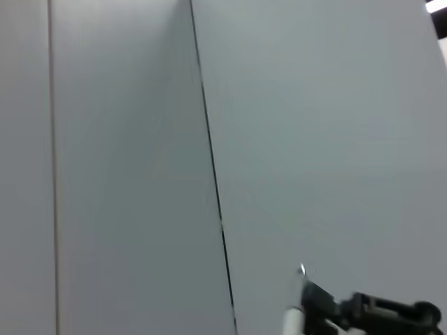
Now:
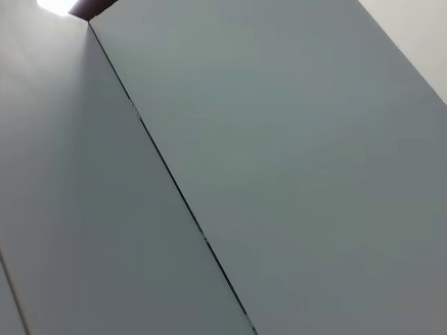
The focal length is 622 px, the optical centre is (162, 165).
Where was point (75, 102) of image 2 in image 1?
[152, 49]
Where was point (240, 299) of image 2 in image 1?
[229, 283]
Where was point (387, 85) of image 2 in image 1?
[440, 147]
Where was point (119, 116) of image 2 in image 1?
[184, 78]
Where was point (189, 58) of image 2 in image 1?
[269, 50]
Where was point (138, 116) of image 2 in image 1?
[201, 84]
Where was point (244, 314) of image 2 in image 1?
[227, 297]
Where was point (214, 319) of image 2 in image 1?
[201, 290]
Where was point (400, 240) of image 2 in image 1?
[394, 288]
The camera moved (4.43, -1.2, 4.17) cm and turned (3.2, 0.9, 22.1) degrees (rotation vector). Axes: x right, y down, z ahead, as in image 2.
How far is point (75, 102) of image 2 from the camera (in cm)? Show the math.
Same point in image 1: (152, 49)
Lens distortion: small
With the camera's turn undone = (152, 49) rotated by (-3.2, -0.9, -22.1) degrees = (107, 98)
Shift in x = 107 - 75 = 32 px
Pixels from centre = 107 - 162 = -55 px
Depth = (focal length * move right - pixels from centre * move ahead) / shift = (622 * 4.43 - (-55) * 4.17) / 32 = (2755.46 - (-229.35)) / 32 = 2984.81 / 32 = 93.3 cm
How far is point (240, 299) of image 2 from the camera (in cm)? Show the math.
Same point in image 1: (229, 283)
Lens distortion: small
With the camera's turn undone = (229, 283) rotated by (-3.2, -0.9, -22.1) degrees = (266, 286)
Shift in x = 266 - 240 = 26 px
Pixels from centre = 266 - 162 = 104 px
Depth = (focal length * move right - pixels from centre * move ahead) / shift = (622 * 4.43 - 104 * 4.17) / 26 = (2755.46 - 433.68) / 26 = 2321.78 / 26 = 89.3 cm
